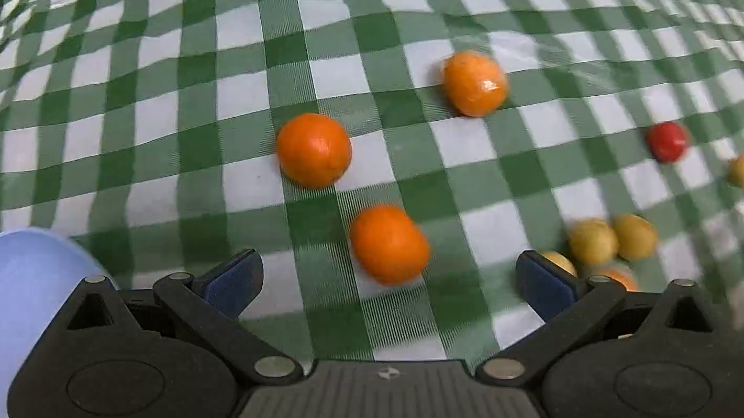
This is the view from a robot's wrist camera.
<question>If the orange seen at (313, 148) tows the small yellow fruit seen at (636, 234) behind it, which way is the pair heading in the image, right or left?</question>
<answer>left</answer>
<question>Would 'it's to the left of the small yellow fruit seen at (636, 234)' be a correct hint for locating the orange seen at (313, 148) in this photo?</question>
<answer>yes</answer>
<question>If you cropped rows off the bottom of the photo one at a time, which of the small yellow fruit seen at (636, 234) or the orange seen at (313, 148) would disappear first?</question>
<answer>the small yellow fruit</answer>
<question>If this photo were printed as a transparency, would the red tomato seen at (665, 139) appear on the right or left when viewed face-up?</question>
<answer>right</answer>
